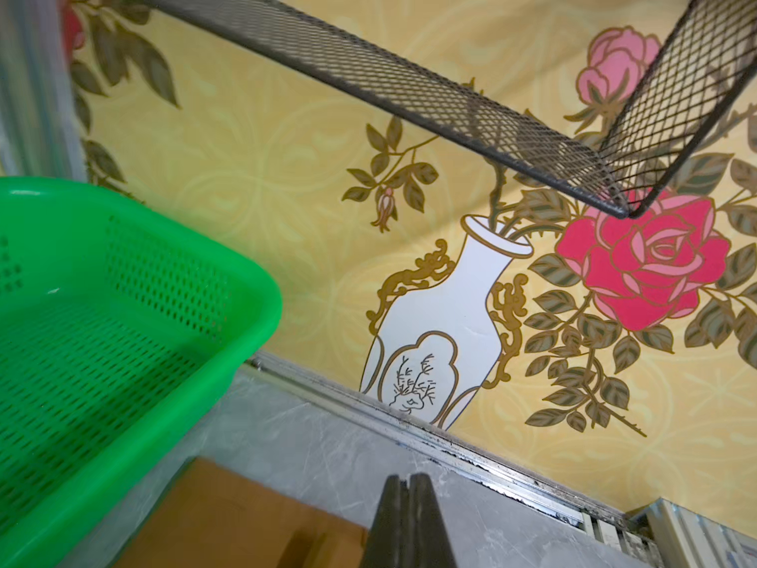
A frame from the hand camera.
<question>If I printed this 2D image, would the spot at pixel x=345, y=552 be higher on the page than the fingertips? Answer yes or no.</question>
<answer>No.</answer>
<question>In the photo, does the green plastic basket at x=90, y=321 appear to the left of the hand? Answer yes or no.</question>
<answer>Yes.</answer>
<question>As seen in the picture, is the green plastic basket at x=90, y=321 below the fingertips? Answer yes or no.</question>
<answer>No.</answer>
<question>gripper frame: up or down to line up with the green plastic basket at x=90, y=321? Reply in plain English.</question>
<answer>It's down in the gripper's frame.</answer>
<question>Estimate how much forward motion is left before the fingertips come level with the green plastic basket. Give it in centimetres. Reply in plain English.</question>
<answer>Something like 21.1 centimetres.</answer>
